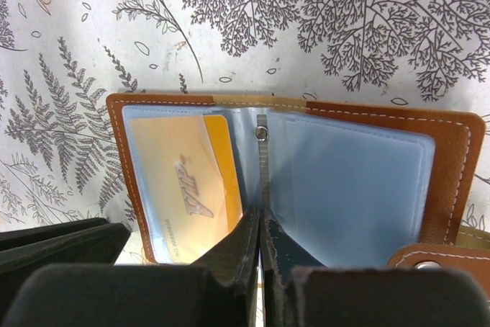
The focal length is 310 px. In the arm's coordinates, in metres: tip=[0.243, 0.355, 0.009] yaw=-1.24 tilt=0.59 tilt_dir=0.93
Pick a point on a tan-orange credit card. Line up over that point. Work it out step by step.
Tan-orange credit card: at (181, 143)
Where the gripper would land: (264, 209)
Error right in the picture ≈ -0.036 m
Error up in the picture ≈ 0.034 m
Picture right, in the arm's axes = (cos(yaw), sin(yaw)) = (cos(-1.24), sin(-1.24)) = (0.325, -0.946)
Picture up, in the arm's axes = (-sin(yaw), cos(yaw)) = (0.946, 0.325)
Move = error right × picture right + error up × picture up = -0.036 × (0.325, -0.946) + 0.034 × (0.946, 0.325) = (0.020, 0.045) m
New position = tip + move = (0.243, 0.355) + (0.020, 0.045) = (0.263, 0.400) m
Length of the move = √(0.020² + 0.045²) = 0.049 m
Lined up before moving (within 0.02 m)? 0.049 ≥ 0.02, so no
